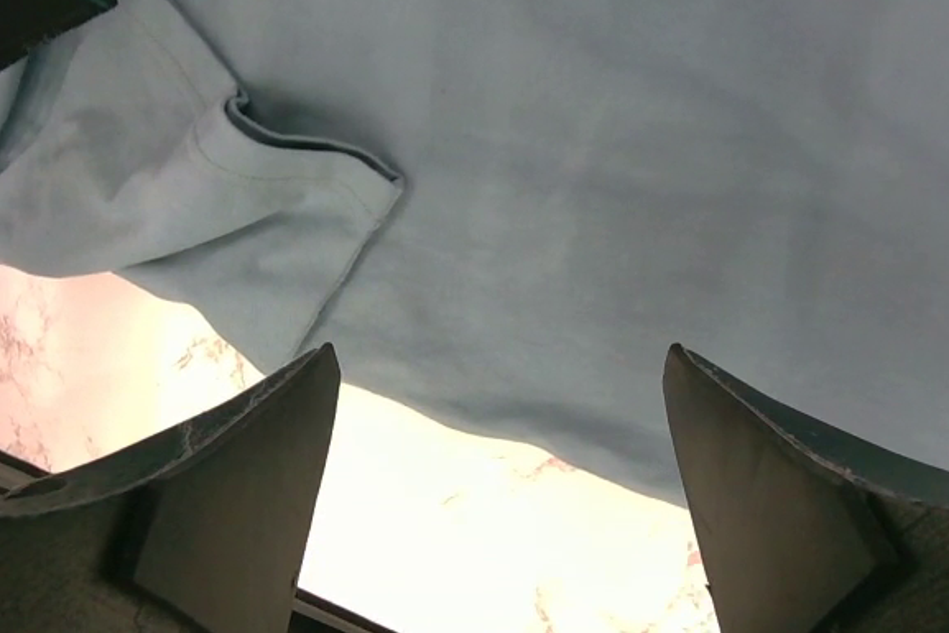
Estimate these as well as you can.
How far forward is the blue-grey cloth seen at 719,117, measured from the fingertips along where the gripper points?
approximately 88 mm
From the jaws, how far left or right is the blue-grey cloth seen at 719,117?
right: 70 mm
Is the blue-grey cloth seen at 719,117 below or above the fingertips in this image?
above
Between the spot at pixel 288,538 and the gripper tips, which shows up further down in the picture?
the spot at pixel 288,538
